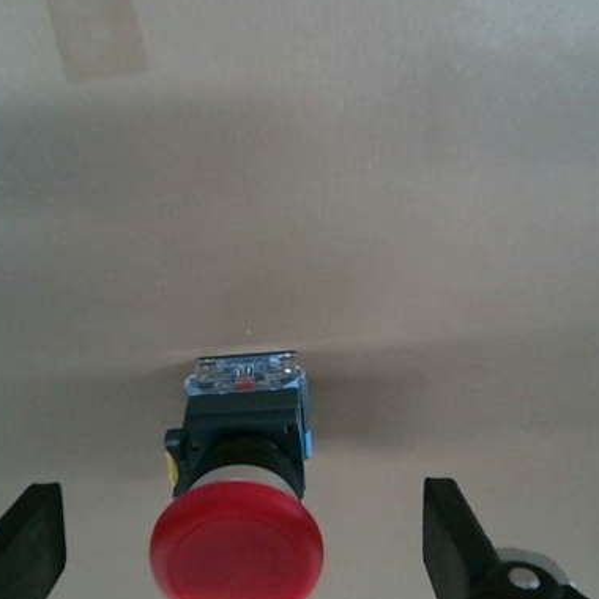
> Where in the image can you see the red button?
(238, 525)
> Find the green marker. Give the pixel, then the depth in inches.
The camera can't see the green marker from here.
